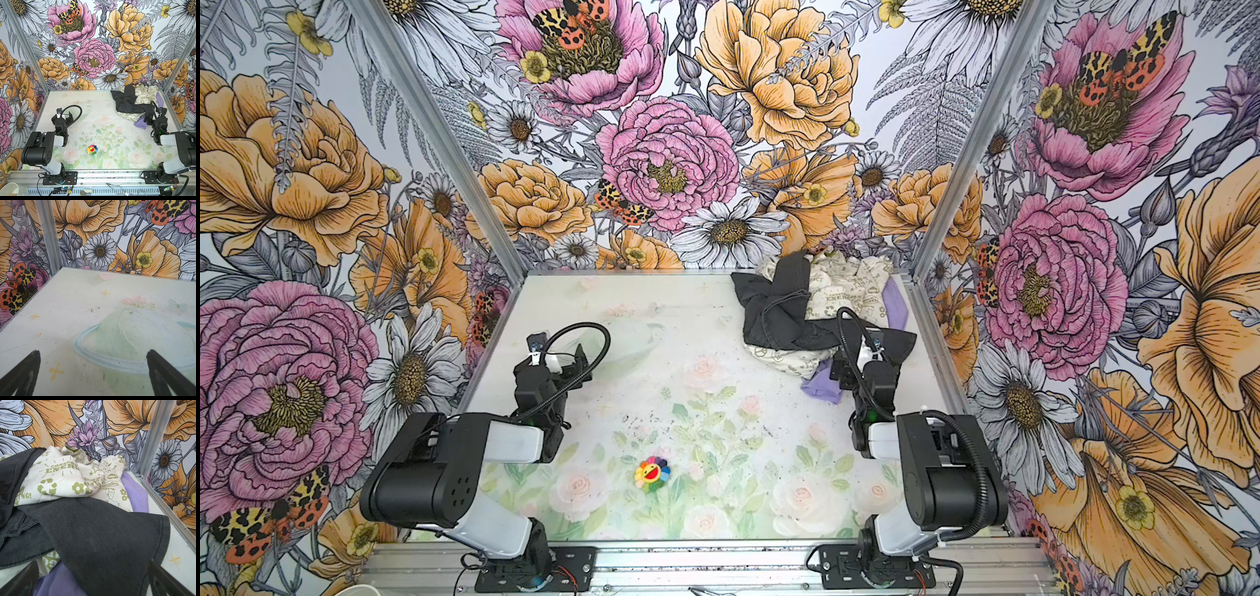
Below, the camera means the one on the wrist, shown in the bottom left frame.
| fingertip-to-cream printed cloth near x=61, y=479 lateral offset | left 4.5cm |
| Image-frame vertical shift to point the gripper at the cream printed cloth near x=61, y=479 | up |
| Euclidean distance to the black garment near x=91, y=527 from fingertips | 5.7cm |
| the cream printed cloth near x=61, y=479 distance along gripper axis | 10.0cm |
